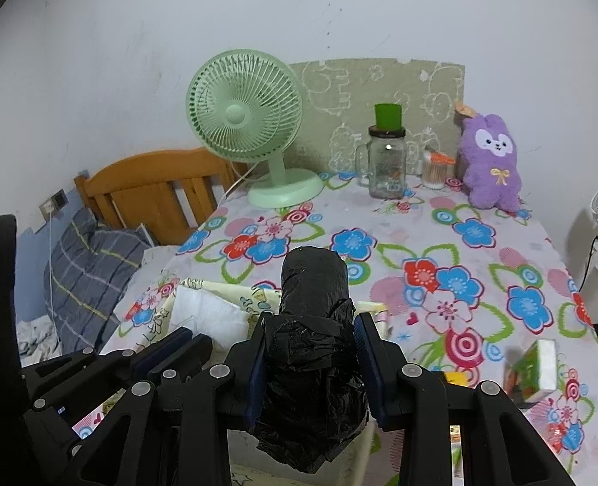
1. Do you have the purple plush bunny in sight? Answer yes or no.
Yes
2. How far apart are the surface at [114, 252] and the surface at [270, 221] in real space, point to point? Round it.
Straight line: 28 inches.
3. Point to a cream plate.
I'd need a view that shows the cream plate, and this one doesn't.
